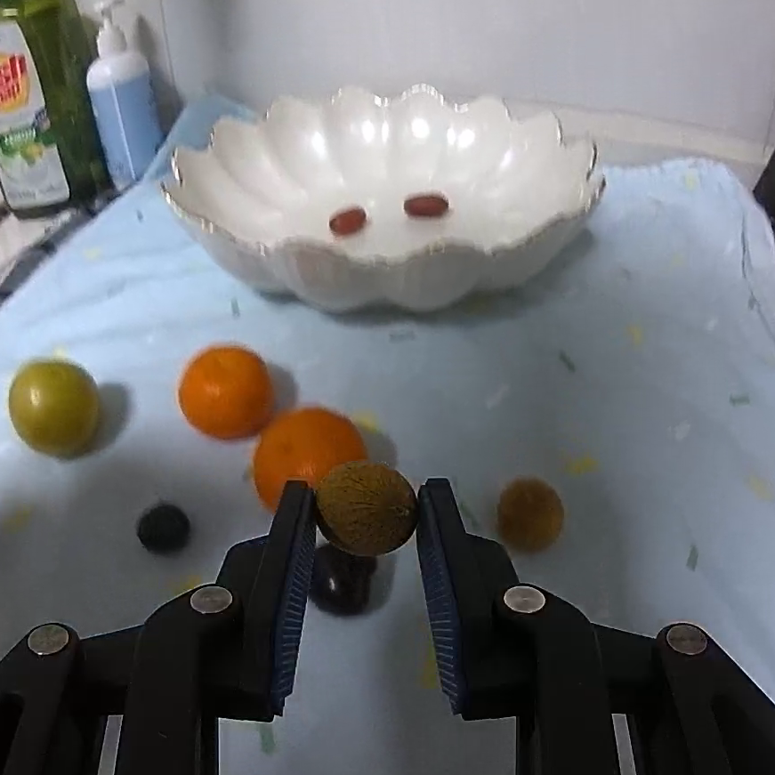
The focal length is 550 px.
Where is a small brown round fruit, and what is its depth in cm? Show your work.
Position in the image: (365, 499)
Opposite edges: (365, 461), (365, 555)
Size in pixels = 555 - 461 = 94 px
Actual size ~ 2.1 cm
Distance from the camera = focal length * actual size / size in pixels = 550 * 2.1 / 94 = 12.3 cm
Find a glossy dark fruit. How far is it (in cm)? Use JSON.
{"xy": [162, 528], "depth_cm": 20.2}
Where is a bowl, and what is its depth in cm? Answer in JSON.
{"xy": [261, 194], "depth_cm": 40.7}
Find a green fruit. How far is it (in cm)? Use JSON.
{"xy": [53, 399], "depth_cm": 22.2}
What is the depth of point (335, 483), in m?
0.116
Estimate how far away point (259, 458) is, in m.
0.209
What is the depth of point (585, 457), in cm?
22.9
